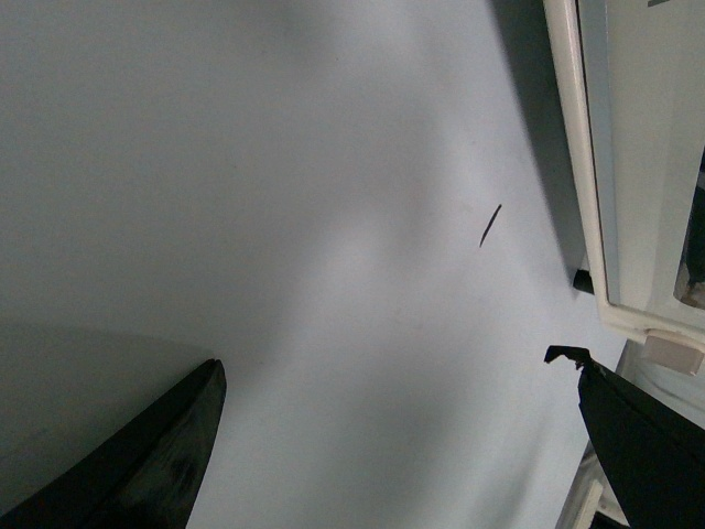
Input: I need the actual distance from the white bench @ column 277, row 165 to the point at column 237, row 279, not the on-screen one. Answer in a sentence.
Output: Measured point to point, the white bench @ column 277, row 165 and the point at column 237, row 279 are 1.1 inches apart.
Input: Give the depth of the point at column 67, row 205 relative to the camera. Answer in a sentence.
Output: The distance from the camera to the point at column 67, row 205 is 2.8 inches.
Input: Is the white bench @ column 277, row 165 further back in the scene than the point at column 456, row 282?
Output: no
Input: Which one's nearer, the point at column 345, row 209 or the point at column 237, row 279? Answer in a sentence.
Output: Looking at the point at column 345, row 209 and the point at column 237, row 279, what sits nearer the lens is the point at column 237, row 279.
Input: The point at column 67, row 205 and the point at column 45, row 435: distance? Answer in a sentence.
Output: The distance from the point at column 67, row 205 to the point at column 45, row 435 is 1.6 inches.
Input: Find the depth of the point at column 399, row 226. Answer in a sentence.
Output: Looking through the camera, the point at column 399, row 226 is about 5.6 inches away.
Input: Let me know the depth of the point at column 45, row 435. Answer in a sentence.
Output: The z-distance from the camera to the point at column 45, row 435 is 3.1 inches.
